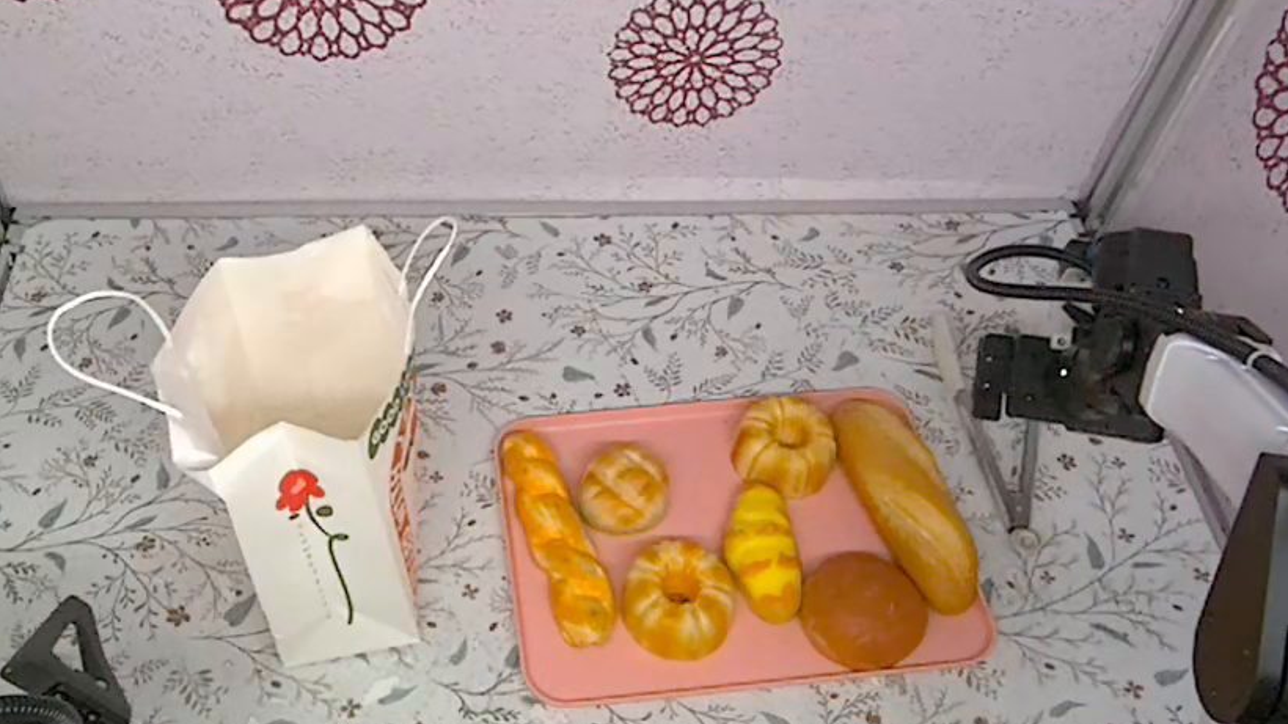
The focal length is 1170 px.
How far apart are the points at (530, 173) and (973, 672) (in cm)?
64.8
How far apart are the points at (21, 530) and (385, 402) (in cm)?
43.8
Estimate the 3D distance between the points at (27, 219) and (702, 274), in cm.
71.9
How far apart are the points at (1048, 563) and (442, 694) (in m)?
0.520
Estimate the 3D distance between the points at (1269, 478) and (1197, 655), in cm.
10.2
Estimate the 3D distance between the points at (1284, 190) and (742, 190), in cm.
49.2
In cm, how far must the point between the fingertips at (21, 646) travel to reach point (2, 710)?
10.9
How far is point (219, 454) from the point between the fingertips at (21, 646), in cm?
15.8
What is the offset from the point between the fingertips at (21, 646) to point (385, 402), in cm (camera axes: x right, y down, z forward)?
19.5, -13.0, 9.9
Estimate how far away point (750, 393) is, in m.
1.098
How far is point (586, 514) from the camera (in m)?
0.982
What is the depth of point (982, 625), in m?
0.938
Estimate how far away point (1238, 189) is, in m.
1.060
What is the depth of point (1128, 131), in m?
1.192
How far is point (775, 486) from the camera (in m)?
0.998
